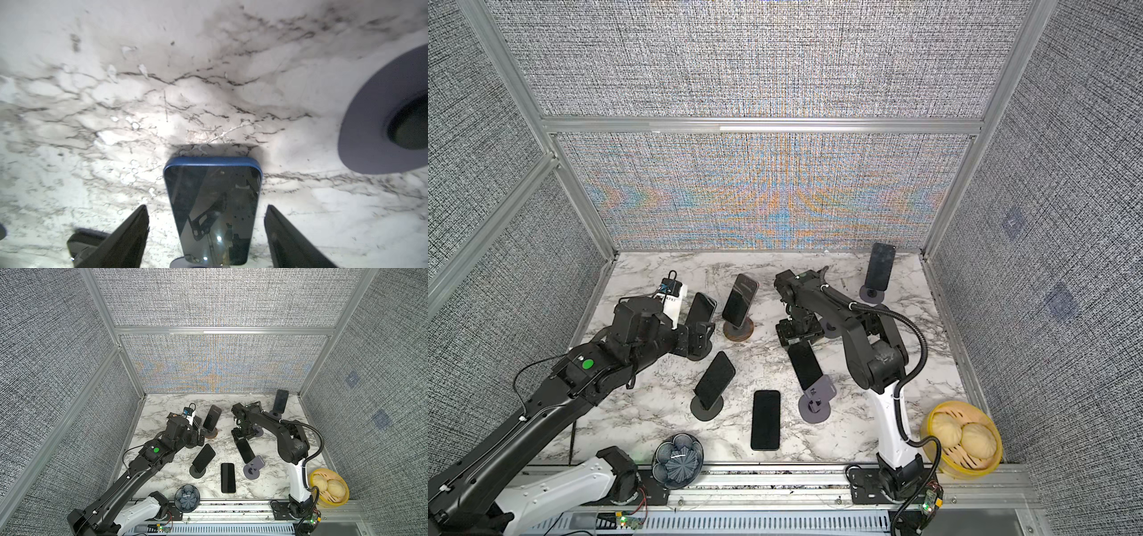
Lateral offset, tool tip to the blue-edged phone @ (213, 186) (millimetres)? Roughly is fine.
right: 3 mm
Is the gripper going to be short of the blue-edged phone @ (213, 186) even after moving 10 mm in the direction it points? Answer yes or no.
yes
